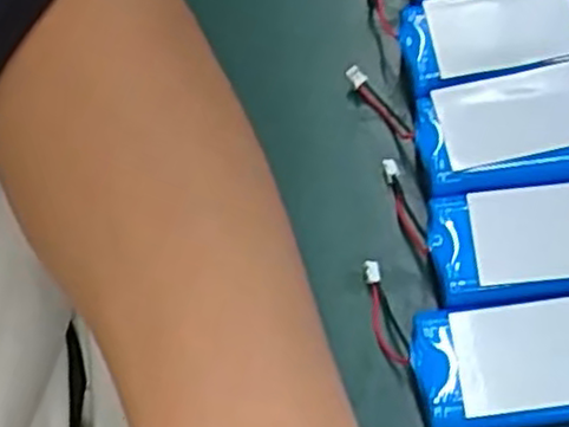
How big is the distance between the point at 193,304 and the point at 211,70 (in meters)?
0.082

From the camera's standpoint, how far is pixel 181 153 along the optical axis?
0.230m

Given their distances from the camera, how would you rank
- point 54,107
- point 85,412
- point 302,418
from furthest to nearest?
1. point 85,412
2. point 54,107
3. point 302,418

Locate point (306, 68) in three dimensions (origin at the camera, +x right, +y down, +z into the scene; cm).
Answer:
(0.8, -5.6, 31.9)

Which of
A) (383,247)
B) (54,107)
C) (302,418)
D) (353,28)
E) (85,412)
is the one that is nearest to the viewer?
(302,418)

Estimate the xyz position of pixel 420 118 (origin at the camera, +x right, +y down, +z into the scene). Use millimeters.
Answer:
(45, -31, 275)

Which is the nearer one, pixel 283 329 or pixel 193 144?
pixel 283 329

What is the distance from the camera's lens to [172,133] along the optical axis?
0.764 ft

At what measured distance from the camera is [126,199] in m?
0.222

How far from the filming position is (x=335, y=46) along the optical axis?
31.2 cm

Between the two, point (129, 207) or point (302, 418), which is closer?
point (302, 418)

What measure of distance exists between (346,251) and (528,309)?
6.4 centimetres

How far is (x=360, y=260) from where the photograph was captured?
277mm

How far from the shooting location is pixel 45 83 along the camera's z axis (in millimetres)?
244

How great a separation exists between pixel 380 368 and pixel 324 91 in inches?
4.17

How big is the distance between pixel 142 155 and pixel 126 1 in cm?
5.0

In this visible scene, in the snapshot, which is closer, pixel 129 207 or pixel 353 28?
pixel 129 207

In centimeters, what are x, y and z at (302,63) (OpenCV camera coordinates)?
(0.7, -5.8, 32.1)

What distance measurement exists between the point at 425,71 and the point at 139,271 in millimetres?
127

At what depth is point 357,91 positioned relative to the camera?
30.0 cm

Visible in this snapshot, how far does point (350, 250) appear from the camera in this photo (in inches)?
11.04

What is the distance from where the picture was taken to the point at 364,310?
10.76 inches

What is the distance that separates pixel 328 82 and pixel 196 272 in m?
0.125
